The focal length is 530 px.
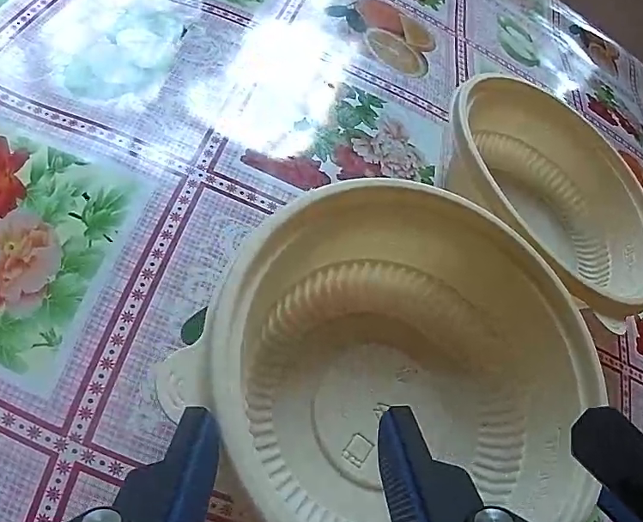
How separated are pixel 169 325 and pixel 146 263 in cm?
2.6

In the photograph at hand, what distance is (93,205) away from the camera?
0.189m

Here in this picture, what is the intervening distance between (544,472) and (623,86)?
51.6 cm

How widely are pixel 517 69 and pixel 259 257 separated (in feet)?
1.102

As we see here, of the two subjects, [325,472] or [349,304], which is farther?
[349,304]

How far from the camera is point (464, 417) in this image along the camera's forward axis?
19.5cm

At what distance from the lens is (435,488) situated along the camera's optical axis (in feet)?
0.289

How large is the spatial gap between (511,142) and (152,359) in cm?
23.2

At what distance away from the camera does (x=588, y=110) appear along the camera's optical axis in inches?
16.35

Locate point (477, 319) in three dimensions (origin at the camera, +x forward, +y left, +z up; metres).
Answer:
(0.200, -0.061, -0.022)

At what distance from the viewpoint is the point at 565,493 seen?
0.488 feet

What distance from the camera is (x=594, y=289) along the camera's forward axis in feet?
0.650

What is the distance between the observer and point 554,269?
0.639 ft

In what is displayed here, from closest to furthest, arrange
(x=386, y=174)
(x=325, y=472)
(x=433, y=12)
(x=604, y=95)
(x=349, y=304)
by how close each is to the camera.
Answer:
(x=325, y=472), (x=349, y=304), (x=386, y=174), (x=433, y=12), (x=604, y=95)

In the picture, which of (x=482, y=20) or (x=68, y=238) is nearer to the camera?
(x=68, y=238)

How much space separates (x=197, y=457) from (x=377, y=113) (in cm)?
22.7

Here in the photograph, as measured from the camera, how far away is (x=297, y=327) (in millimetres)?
189

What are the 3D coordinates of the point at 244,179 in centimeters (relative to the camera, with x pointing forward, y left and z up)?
(22.4, 3.3, 3.5)

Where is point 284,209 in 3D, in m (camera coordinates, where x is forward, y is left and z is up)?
(0.160, 0.011, 0.016)

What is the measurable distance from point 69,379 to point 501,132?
254mm

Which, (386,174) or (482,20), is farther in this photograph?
(482,20)

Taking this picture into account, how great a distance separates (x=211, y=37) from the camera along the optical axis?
0.874ft

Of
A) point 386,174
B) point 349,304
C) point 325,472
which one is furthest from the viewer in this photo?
point 386,174
